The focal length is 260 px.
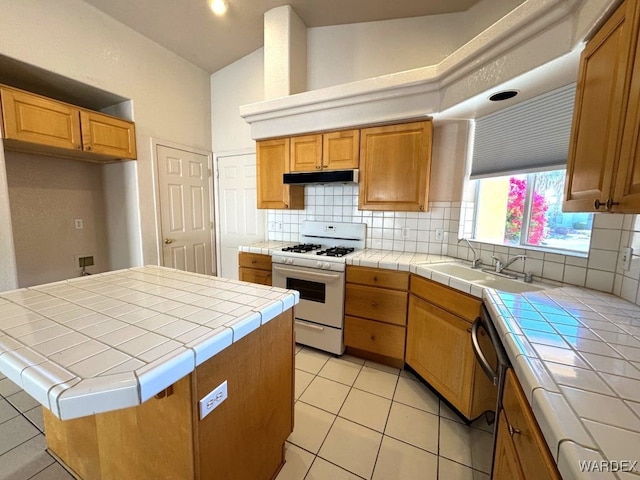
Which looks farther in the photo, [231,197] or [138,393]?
[231,197]

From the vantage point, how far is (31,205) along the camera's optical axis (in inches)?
101

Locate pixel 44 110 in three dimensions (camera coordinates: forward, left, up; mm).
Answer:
(2156, 2256, 1061)

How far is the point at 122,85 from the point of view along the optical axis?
8.71 feet

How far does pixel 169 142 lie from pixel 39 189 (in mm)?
1298

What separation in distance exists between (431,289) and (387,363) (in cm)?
85

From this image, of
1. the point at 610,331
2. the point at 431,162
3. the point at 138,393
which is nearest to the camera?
the point at 138,393

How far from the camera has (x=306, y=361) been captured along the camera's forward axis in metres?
2.28

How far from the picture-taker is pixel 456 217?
226cm

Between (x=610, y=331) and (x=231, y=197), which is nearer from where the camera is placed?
(x=610, y=331)

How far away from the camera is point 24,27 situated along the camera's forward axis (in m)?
2.03

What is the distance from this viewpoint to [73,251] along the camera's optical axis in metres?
2.88

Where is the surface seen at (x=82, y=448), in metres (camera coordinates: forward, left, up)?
(1.14, 1.03, -0.90)

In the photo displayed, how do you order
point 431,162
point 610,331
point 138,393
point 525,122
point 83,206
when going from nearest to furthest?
1. point 138,393
2. point 610,331
3. point 525,122
4. point 431,162
5. point 83,206

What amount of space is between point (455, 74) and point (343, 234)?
1.57 metres

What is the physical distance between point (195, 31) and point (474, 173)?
3.15 meters

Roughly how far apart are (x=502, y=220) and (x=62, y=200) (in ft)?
13.8

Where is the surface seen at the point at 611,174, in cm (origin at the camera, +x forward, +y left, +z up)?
(95, -105, 24)

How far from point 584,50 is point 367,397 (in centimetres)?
221

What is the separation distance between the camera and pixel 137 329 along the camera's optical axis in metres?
0.84

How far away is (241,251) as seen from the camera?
272cm

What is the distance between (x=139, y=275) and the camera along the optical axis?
151 cm

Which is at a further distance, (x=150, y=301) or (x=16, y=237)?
(x=16, y=237)
